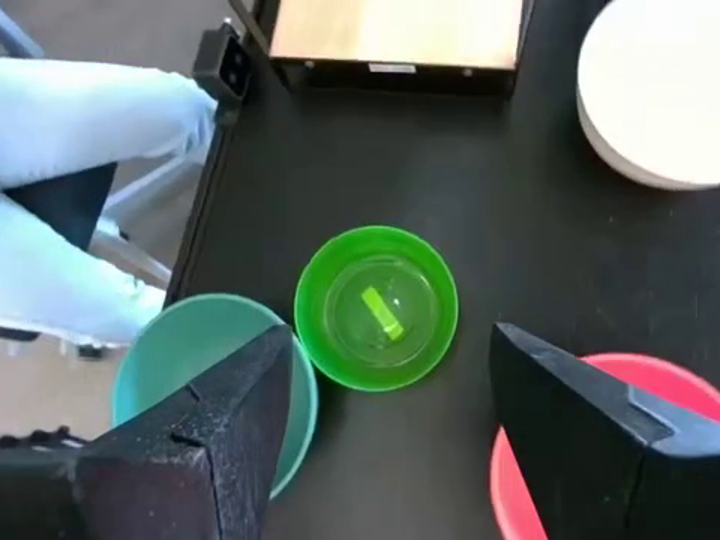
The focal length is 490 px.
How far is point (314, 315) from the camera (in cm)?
37.9
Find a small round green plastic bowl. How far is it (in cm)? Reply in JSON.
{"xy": [377, 297], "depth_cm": 39.4}
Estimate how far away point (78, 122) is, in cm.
81.7
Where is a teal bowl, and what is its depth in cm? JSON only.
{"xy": [200, 330], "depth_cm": 36.7}
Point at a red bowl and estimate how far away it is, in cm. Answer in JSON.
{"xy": [647, 372], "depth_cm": 29.0}
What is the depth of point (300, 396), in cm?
34.0
